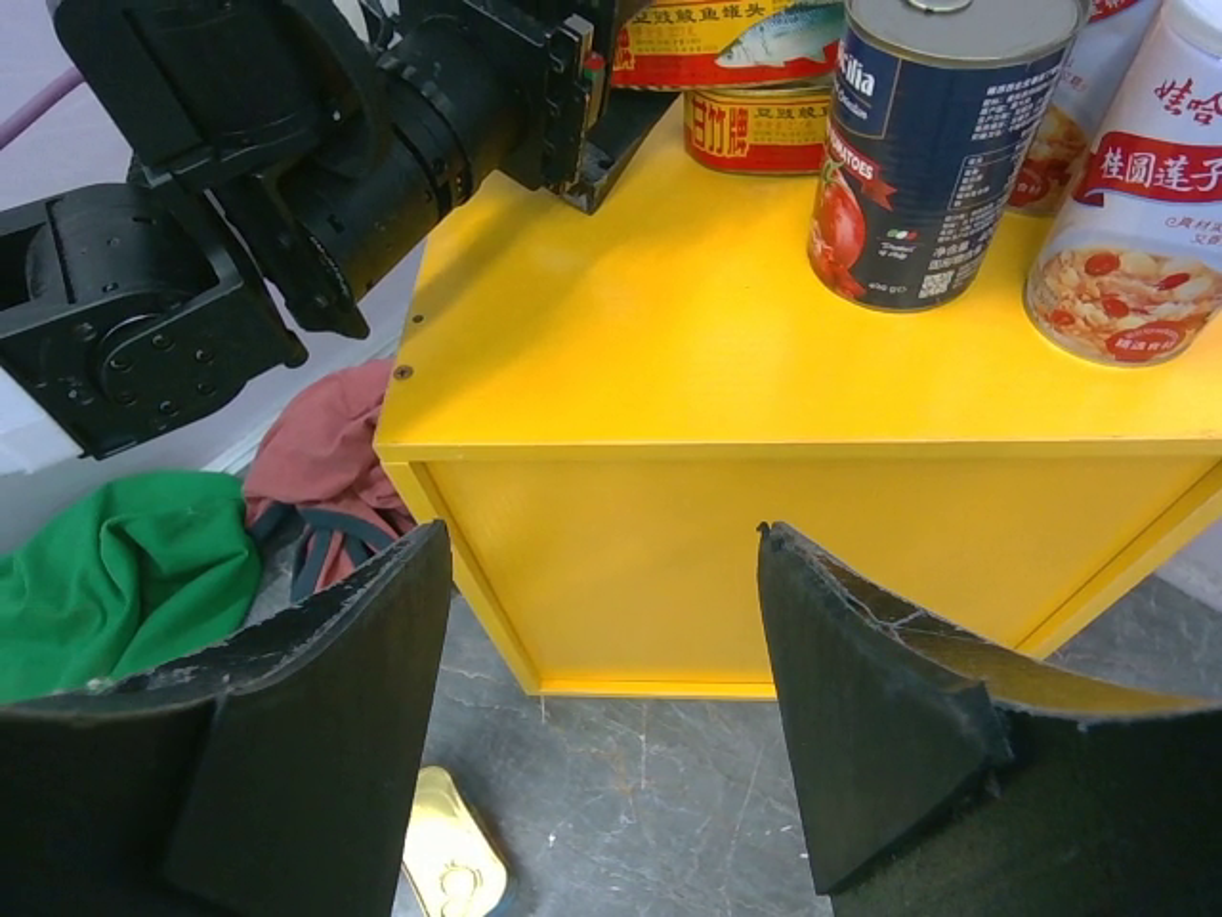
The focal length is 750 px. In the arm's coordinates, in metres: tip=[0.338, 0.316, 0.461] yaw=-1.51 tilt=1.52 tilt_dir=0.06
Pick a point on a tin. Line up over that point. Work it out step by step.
Tin: pixel (753, 132)
Where the gripper would land: (657, 868)
Gap right in the picture ≈ 0.064 m
Gap up in the picture ≈ 0.252 m
Picture right, in the arm's axes = (cos(yaw), sin(yaw)) = (cos(-1.51), sin(-1.51)) = (0.061, -0.998)
Picture up, in the arm's axes = (-sin(yaw), cos(yaw)) = (0.998, 0.061)
Move = gap right × picture right + gap up × picture up = 0.064 × (0.061, -0.998) + 0.252 × (0.998, 0.061) = (0.255, -0.049) m
Goal = tip + move = (0.338, 0.316) + (0.255, -0.049) = (0.593, 0.267) m
Distance to move = √(0.255² + (-0.049)²) = 0.260 m
Lined up to begin with (within 0.02 m)? 0.260 ≥ 0.02, so no
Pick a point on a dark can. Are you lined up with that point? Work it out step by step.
Dark can: pixel (944, 81)
Where the gripper would land: (657, 868)
Gap right in the picture ≈ 0.107 m
Gap up in the picture ≈ 0.154 m
Picture right, in the arm's axes = (cos(yaw), sin(yaw)) = (cos(-1.51), sin(-1.51)) = (0.061, -0.998)
Picture up, in the arm's axes = (-sin(yaw), cos(yaw)) = (0.998, 0.061)
Move = gap right × picture right + gap up × picture up = 0.107 × (0.061, -0.998) + 0.154 × (0.998, 0.061) = (0.160, -0.097) m
Goal = tip + move = (0.338, 0.316) + (0.160, -0.097) = (0.498, 0.219) m
Distance to move = √(0.160² + (-0.097)²) = 0.187 m
Lined up (within 0.02 m)? 0.187 ≥ 0.02, so no
